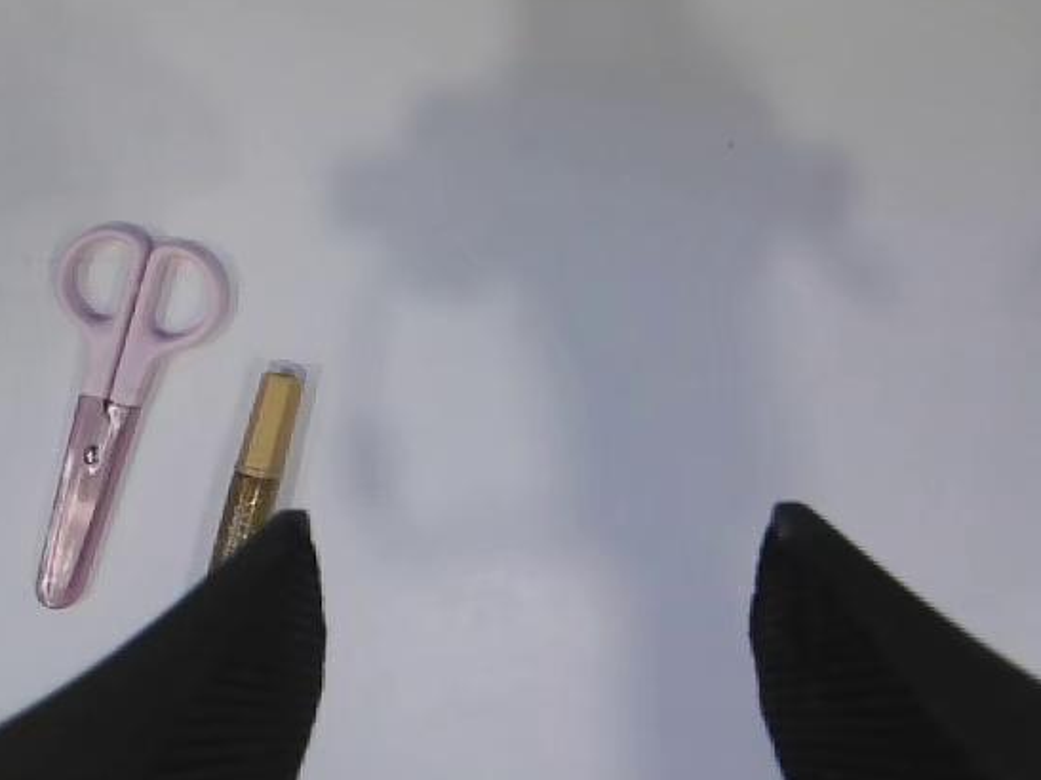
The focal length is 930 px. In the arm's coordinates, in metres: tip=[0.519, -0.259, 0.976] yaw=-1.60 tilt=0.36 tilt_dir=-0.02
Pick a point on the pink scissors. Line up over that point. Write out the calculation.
Pink scissors: pixel (111, 402)
Where the gripper would land: (524, 374)
Offset right in the picture ≈ -0.132 m
Offset up in the picture ≈ -0.008 m
Picture right, in the arm's axes = (cos(yaw), sin(yaw)) = (cos(-1.60), sin(-1.60)) = (-0.029, -1.000)
Picture up, in the arm's axes = (-sin(yaw), cos(yaw)) = (1.000, -0.029)
Move = offset right × picture right + offset up × picture up = -0.132 × (-0.029, -1.000) + (-0.008) × (1.000, -0.029) = (-0.004, 0.132) m
Goal = tip + move = (0.519, -0.259) + (-0.004, 0.132) = (0.515, -0.127) m
Length of the move = √((-0.004)² + 0.132²) = 0.132 m
Already lined up (within 0.02 m)? 0.132 ≥ 0.02, so no
